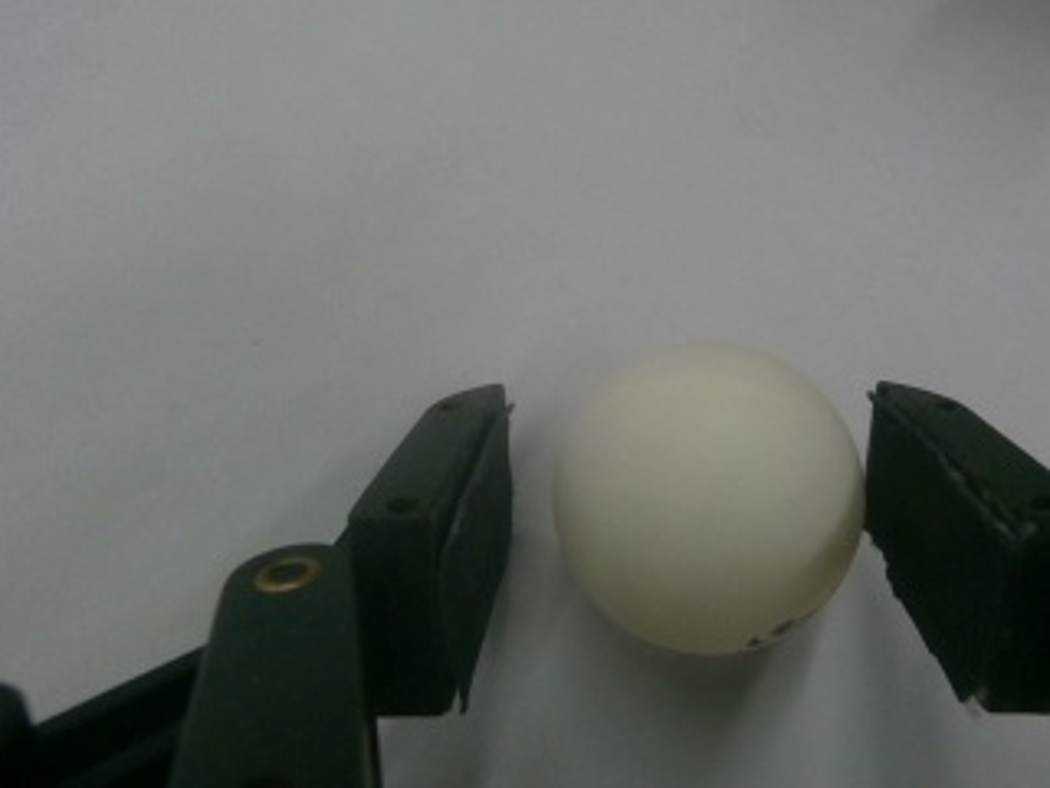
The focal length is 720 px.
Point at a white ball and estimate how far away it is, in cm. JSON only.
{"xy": [710, 467], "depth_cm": 8.4}
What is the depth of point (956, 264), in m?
0.16
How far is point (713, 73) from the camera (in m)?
0.18
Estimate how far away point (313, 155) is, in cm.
14.3
